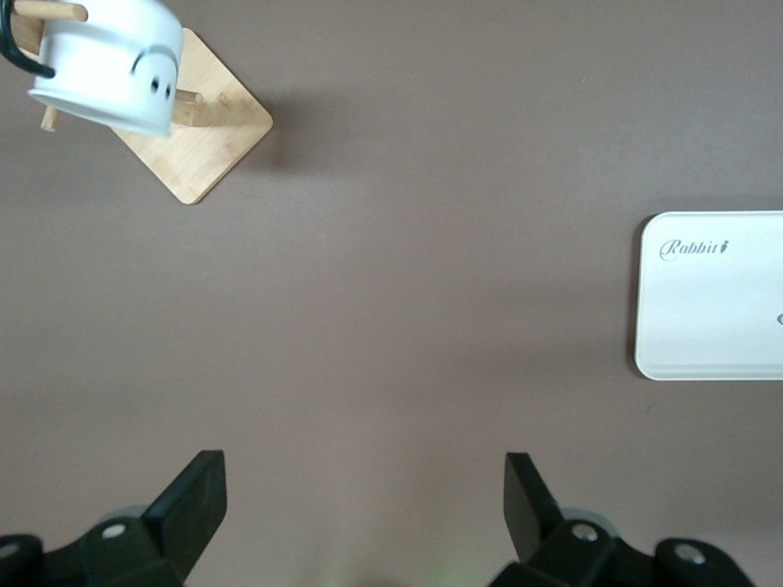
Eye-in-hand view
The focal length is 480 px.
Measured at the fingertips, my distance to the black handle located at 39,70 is 0.341 metres.
